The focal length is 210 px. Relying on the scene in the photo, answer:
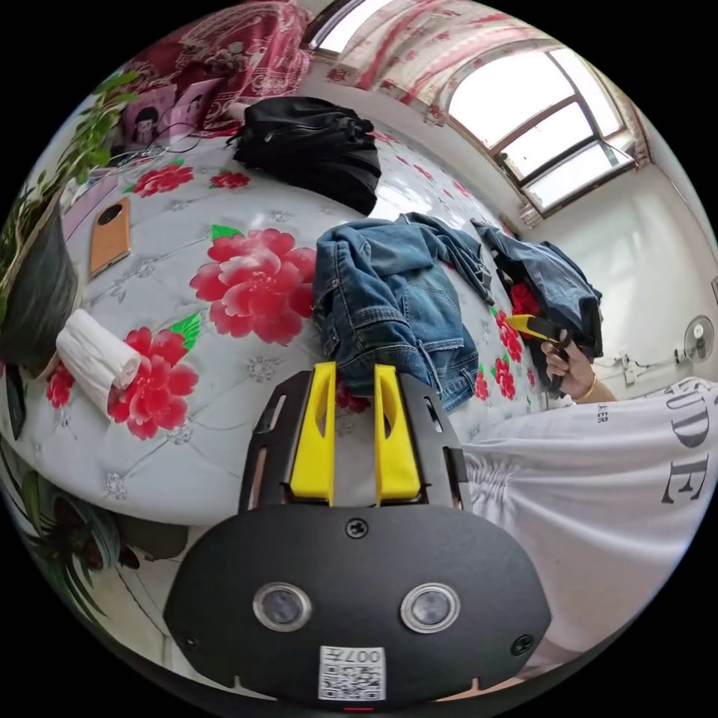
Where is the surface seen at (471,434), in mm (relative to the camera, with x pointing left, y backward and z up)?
(-233, -393, -147)

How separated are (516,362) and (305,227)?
0.76m

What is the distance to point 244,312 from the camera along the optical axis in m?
0.25

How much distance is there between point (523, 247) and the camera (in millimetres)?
726

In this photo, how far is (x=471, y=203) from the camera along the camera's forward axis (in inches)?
44.76

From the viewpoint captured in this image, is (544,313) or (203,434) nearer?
(203,434)

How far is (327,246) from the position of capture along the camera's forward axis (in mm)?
236

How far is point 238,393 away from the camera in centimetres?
22.2

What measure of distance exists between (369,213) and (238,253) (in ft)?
1.10

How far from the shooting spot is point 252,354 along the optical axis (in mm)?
241

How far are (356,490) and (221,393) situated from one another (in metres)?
0.21

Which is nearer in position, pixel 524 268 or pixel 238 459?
pixel 238 459

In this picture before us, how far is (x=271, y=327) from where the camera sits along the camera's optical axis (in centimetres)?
26.2

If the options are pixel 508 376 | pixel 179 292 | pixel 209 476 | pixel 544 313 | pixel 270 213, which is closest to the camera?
pixel 209 476

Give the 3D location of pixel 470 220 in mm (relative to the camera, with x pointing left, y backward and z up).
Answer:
(-599, -902, 797)

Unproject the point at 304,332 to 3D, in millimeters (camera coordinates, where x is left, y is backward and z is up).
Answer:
(79, -283, 46)

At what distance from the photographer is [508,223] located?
167.6 centimetres

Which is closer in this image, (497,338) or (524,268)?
(497,338)

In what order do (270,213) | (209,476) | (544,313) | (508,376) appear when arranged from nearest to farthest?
(209,476) < (270,213) < (508,376) < (544,313)

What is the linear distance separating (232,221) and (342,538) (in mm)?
424

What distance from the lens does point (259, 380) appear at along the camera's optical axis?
238mm

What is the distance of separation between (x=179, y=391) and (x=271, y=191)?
41.4cm

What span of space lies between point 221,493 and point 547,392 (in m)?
1.25
